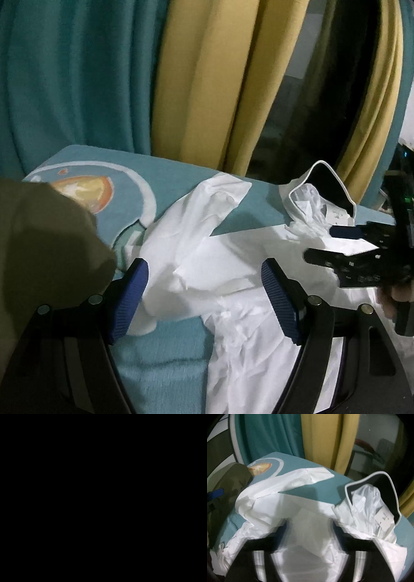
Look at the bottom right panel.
The camera sees the hood at (374, 496) at a depth of 19.9 cm.
The estimated distance from the hood at (374, 496) to the surface at (317, 551) is 23.7 cm.
In the real scene, the surface at (342, 520) and the surface at (352, 493) are separated by 8.2 cm, point to point.
The surface at (368, 478) lies at a distance from the surface at (337, 513) of about 15.8 cm.
The estimated depth of the surface at (368, 478) from the camera is 19.6 cm.
Checking the surface at (317, 551) against the surface at (355, 500), the one with less depth is the surface at (317, 551).
From the viewpoint of this photo, the surface at (337, 513) is 19.1 cm away.
Comparing the surface at (342, 520) and the surface at (311, 553), the smaller distance from the camera belongs to the surface at (311, 553).
